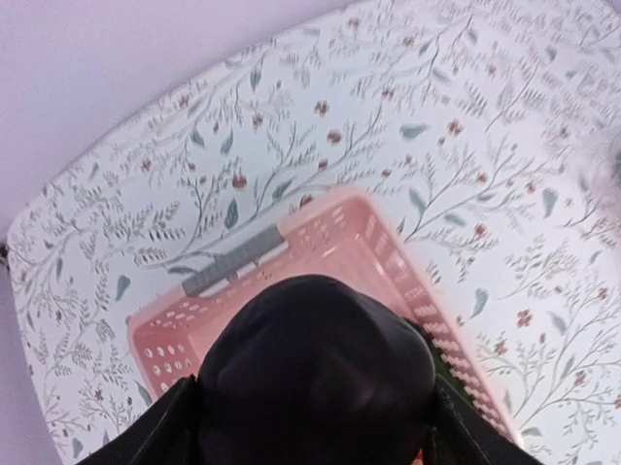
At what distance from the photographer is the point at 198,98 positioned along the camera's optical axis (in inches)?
14.44

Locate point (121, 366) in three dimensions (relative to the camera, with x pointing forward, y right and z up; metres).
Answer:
(0.297, -0.202, -0.145)

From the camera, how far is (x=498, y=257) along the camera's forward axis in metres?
0.273

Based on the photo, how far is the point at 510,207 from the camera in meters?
0.282

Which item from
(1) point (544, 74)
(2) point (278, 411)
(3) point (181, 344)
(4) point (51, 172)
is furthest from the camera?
(4) point (51, 172)

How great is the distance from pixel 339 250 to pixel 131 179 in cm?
25.8

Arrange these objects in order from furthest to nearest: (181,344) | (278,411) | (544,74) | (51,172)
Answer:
(51,172) > (544,74) > (181,344) > (278,411)

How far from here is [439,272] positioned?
10.96 inches

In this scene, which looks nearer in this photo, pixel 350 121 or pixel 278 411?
pixel 278 411

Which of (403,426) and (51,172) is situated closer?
(403,426)

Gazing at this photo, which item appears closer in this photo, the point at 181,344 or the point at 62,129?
the point at 181,344

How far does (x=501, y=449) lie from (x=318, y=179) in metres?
0.284

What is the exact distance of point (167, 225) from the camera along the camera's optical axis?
0.328 meters

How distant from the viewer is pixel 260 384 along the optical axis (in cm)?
7.2

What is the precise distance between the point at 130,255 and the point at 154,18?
0.263m

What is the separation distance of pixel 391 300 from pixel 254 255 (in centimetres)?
12.7

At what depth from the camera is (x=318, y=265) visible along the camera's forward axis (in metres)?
0.291

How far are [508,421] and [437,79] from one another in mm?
338

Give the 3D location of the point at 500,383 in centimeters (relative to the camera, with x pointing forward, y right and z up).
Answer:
(24.4, 17.2, -13.7)

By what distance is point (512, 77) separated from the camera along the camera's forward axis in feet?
1.039

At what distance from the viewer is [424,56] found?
0.338m

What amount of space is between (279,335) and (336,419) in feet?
0.079

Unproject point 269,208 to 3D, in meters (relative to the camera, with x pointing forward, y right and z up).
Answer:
(0.316, -0.039, 0.023)
